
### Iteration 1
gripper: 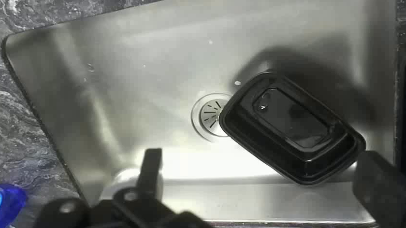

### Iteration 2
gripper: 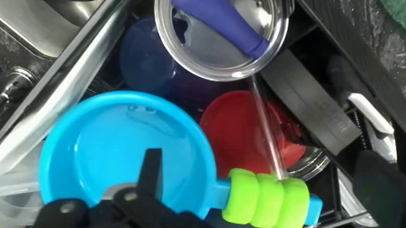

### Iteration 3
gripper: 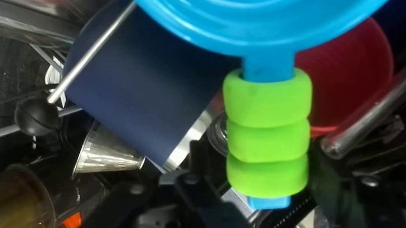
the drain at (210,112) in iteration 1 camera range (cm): 68.0
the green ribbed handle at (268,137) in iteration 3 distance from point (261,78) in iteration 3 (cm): 2.4

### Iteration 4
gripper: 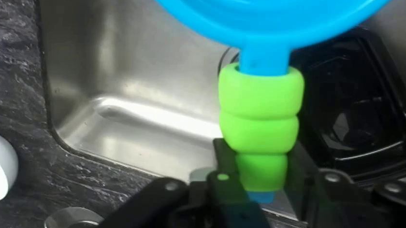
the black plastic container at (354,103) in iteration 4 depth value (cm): 49.9

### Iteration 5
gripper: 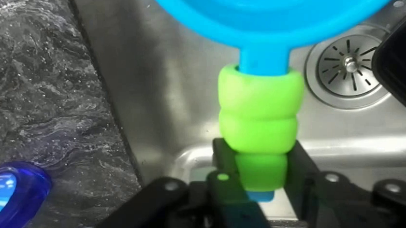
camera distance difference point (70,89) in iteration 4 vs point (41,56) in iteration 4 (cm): 9.5
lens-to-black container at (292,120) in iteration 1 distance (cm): 63.1
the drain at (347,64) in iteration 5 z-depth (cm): 46.4
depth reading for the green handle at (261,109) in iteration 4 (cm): 14.8
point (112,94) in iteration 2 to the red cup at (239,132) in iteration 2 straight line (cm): 12.2
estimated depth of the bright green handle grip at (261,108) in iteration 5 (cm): 14.8
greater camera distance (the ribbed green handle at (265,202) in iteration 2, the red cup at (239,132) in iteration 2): red cup
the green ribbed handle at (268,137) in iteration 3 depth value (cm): 14.6
